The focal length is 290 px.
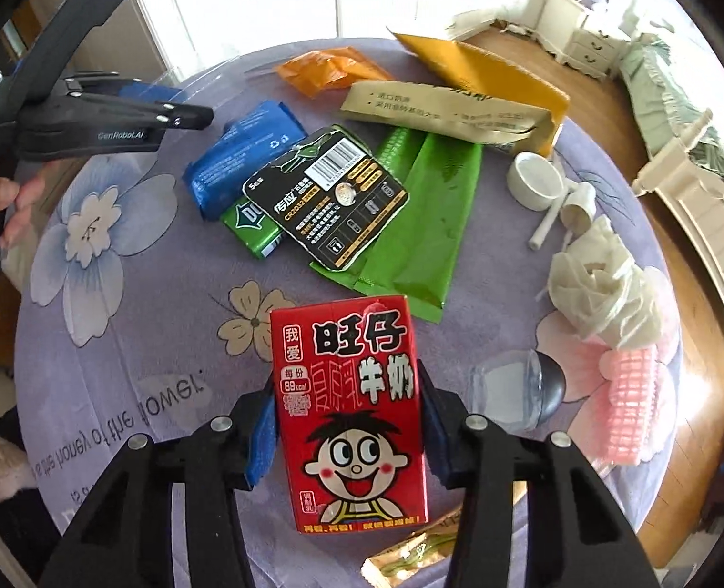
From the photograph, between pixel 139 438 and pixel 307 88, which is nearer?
pixel 139 438

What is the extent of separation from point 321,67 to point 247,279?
0.471 feet

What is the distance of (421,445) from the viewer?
0.284 ft

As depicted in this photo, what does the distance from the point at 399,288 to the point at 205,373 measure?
0.328 ft

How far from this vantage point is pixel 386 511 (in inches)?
3.10

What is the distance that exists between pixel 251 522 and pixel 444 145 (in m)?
0.22

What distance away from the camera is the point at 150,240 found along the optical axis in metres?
0.14

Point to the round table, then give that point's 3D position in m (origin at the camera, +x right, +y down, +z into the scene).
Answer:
[133,355], at (-0.124, 0.034, 0.121)

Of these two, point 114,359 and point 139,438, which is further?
point 114,359

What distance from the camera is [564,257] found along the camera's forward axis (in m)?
0.12

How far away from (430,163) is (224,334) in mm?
140

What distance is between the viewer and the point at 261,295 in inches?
5.25

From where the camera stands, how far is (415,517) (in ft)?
0.26

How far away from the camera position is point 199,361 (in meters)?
0.12

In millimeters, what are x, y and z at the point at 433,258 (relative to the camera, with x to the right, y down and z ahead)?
(34, -17, 135)

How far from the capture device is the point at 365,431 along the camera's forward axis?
8.7 centimetres

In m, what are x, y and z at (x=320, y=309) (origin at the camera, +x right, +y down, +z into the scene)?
(-0.014, 0.005, 0.097)

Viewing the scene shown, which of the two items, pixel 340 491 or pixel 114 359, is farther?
pixel 114 359
